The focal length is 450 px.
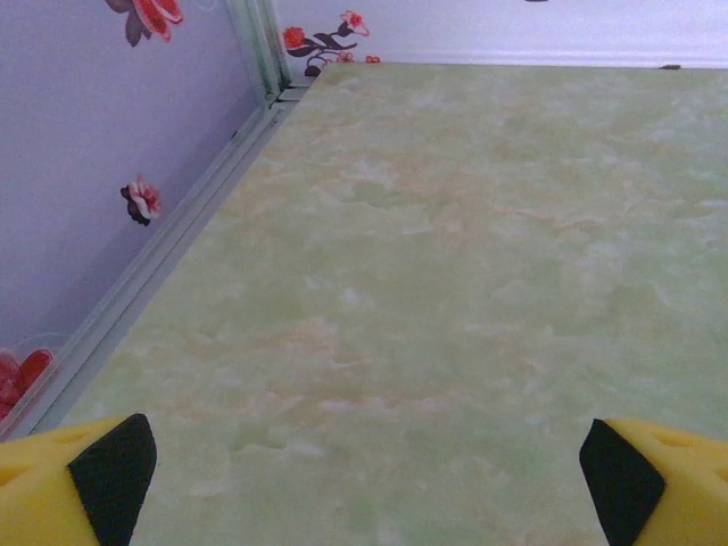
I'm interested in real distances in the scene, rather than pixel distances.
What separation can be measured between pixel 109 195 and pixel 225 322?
17.4 cm

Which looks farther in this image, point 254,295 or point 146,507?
point 254,295

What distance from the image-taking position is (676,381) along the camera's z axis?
218mm

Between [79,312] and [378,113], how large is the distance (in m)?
0.304

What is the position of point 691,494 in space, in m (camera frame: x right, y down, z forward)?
(0.047, 0.032, 0.064)

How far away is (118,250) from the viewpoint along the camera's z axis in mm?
373

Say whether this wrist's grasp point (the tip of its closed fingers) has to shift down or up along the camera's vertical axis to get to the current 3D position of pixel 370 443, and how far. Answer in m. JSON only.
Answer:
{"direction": "down", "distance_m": 0.053}

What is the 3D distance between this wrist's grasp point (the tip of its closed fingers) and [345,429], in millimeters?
137

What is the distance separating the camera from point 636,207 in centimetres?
29.7

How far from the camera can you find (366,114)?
41.6cm

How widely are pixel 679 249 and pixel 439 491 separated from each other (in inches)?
8.14

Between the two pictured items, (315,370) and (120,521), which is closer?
(120,521)

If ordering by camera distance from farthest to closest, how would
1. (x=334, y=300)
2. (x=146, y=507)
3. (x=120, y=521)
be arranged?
(x=334, y=300) > (x=146, y=507) > (x=120, y=521)

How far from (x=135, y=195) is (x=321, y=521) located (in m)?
0.314

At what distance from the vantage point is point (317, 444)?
0.720 feet

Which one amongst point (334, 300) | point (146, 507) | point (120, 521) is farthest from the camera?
point (334, 300)

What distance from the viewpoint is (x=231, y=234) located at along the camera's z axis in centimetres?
32.9

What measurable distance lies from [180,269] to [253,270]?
5.4cm

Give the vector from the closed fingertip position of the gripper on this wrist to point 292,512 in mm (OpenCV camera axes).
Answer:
(-33, 78, 105)

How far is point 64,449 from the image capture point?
0.240 feet

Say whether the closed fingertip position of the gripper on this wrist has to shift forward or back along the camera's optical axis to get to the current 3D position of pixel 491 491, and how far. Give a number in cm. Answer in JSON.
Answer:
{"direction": "forward", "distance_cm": 10.1}

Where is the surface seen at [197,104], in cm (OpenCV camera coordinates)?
(-16.4, -16.6, 43.7)

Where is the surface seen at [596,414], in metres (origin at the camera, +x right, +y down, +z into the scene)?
(0.111, 0.068, 0.212)

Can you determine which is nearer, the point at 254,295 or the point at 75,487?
the point at 75,487

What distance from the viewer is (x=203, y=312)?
0.931 feet

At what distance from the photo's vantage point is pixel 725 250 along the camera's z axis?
265 mm

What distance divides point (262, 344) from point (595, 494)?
0.203 m
